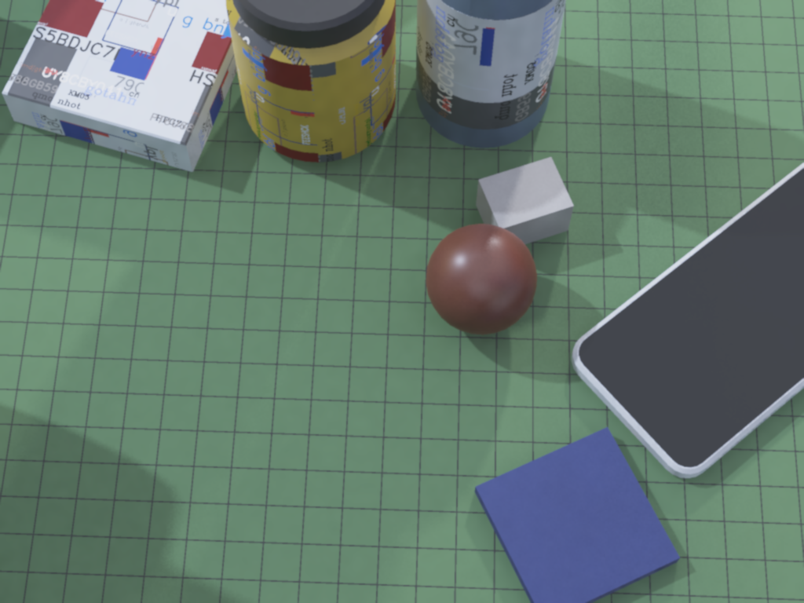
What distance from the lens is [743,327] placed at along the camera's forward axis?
581 millimetres

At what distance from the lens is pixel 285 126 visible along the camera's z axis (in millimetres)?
593

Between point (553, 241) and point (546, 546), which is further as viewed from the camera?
point (553, 241)

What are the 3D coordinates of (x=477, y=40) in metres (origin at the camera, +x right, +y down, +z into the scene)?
(0.028, -0.097, 0.554)

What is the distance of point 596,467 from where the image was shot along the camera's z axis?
22.01 inches

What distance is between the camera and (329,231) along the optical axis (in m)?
0.608

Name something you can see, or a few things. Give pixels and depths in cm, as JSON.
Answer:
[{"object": "tile", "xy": [576, 523], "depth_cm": 55.0}, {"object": "ball", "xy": [481, 279], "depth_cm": 55.4}]

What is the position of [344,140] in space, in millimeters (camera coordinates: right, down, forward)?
(-23, -65, 602)

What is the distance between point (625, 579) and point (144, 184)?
0.251 m

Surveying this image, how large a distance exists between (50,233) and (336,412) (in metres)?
0.141

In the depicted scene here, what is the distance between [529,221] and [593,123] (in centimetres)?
6.8

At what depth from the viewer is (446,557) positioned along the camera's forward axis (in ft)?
1.808

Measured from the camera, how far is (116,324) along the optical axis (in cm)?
59.0

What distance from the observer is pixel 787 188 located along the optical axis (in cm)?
60.7

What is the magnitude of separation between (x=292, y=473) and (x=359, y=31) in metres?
0.167

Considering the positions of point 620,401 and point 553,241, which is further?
point 553,241

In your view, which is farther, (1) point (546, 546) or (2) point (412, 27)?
(2) point (412, 27)

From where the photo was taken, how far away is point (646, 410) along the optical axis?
567 mm
